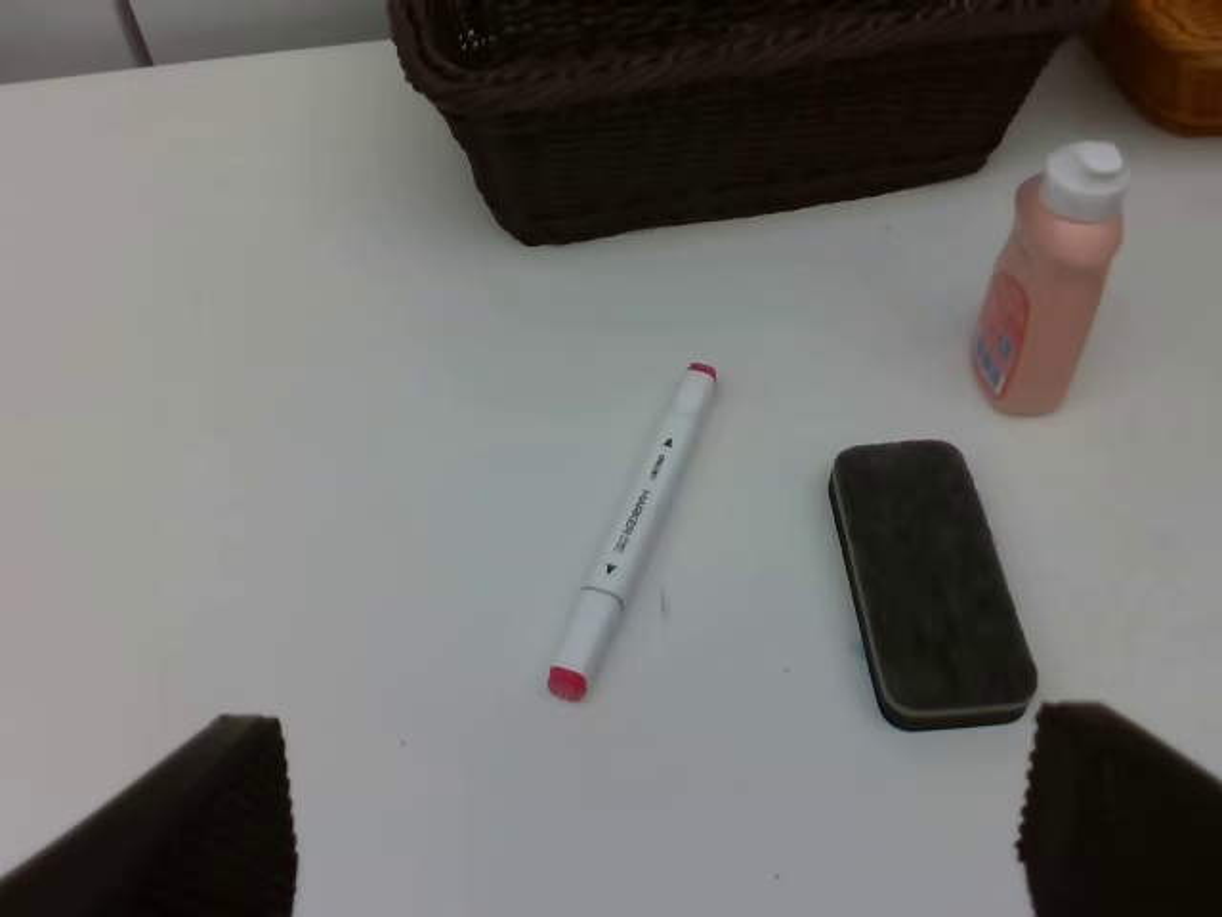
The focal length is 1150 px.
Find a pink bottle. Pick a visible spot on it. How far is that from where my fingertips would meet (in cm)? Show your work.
Where the fingertips would meet: at (653, 748), depth ≈ 12.4 cm
Pink bottle: at (1045, 287), depth ≈ 43.0 cm
Forward = object depth − fingertip depth = 43.0 − 12.4 = 30.6 cm
Right of the fingertips ≈ 15.3 cm
Down from the fingertips ≈ -9.6 cm
Straight-line distance = √(forward² + right² + down²) = √(30.6² + 15.3² + (-9.6)²) = 35.5 cm
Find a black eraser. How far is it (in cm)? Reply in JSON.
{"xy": [930, 583], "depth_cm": 42.3}
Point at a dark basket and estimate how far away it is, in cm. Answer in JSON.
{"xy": [745, 115], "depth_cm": 50.2}
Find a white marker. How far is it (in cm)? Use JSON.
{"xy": [634, 533], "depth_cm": 44.8}
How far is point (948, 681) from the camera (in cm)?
40.0
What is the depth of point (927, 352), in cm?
51.3
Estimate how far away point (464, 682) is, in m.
0.423
